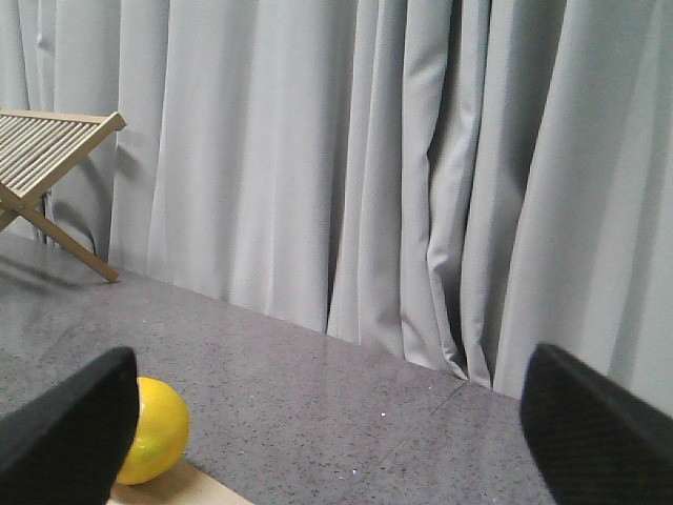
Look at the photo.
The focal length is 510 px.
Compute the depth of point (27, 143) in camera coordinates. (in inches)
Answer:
34.6
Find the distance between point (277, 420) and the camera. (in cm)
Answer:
47.4
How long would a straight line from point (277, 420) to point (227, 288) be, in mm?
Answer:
380
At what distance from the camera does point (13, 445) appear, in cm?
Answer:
7.5
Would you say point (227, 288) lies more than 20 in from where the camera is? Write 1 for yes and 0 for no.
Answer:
1
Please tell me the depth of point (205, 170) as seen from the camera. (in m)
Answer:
0.796
